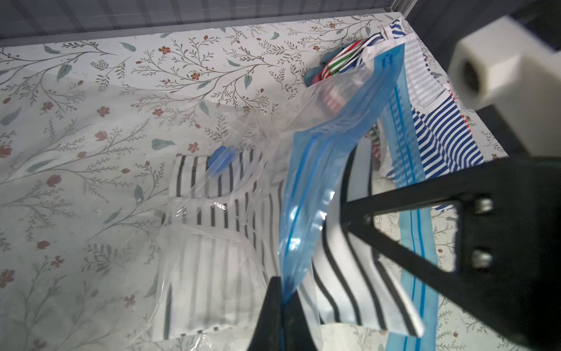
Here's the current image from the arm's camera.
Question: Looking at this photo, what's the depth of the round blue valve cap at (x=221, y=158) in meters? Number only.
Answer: 0.298

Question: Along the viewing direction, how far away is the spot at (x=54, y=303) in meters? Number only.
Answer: 0.212

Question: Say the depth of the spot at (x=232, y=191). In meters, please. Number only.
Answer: 0.277

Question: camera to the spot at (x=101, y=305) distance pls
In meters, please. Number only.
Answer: 0.218

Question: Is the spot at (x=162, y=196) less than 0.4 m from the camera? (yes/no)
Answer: Yes

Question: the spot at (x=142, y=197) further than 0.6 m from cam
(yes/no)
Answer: No

